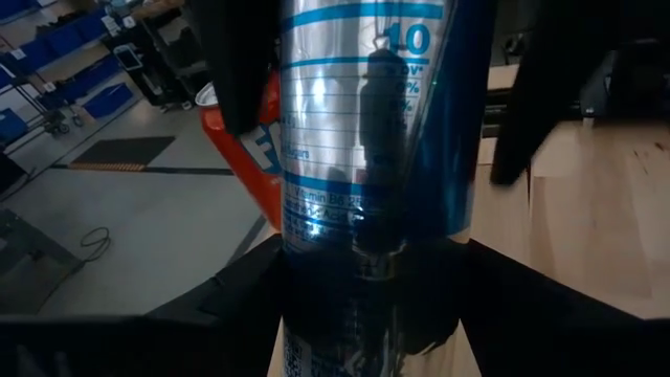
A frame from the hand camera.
Operator: Between the silver-and-blue beverage can at (x=365, y=136) and the orange can at (x=243, y=147), what's the distance? No need to be exact. Say it as you would aloud.
Robot: sixteen centimetres
Operator: How much distance lies between the surface at (x=255, y=143) and the surface at (x=158, y=238), point to point? No need to be exact. Say it as you would aloud.
Robot: two hundred twenty-one centimetres
Operator: What distance is the silver-and-blue beverage can at (x=365, y=136) from the camera at? No need to be exact. Say it as you would aloud.
Robot: seven centimetres
Operator: Camera-to-orange can at (x=243, y=147) range? No need to be exact. Say it as you would aloud.
Robot: twenty-two centimetres
Operator: Camera distance of the surface at (x=449, y=268)? No need to be exact. Say it as you would aloud.
Robot: eight centimetres
Operator: How much distance separates the camera from the surface at (x=158, y=238)? No need to be exact. Say it as you would aloud.
Robot: two hundred twelve centimetres
Operator: Compare the surface at (x=1, y=185) with the surface at (x=255, y=143): which one is closer to the camera?
Robot: the surface at (x=255, y=143)
